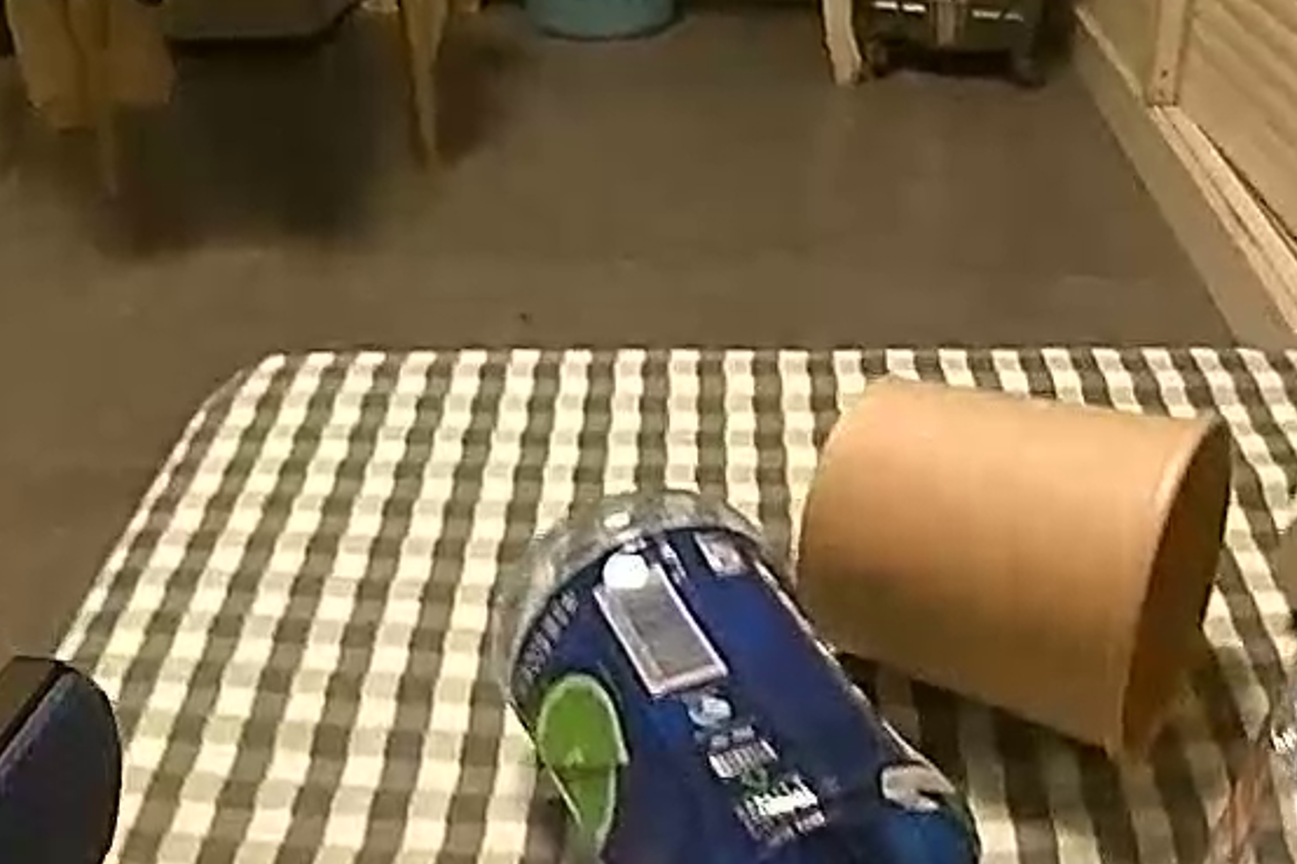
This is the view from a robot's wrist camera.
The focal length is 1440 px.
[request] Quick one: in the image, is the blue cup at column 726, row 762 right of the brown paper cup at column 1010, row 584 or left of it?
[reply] Left.
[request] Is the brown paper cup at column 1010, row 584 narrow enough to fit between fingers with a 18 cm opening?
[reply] Yes.
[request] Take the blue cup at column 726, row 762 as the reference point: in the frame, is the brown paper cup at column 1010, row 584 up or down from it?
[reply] Up.
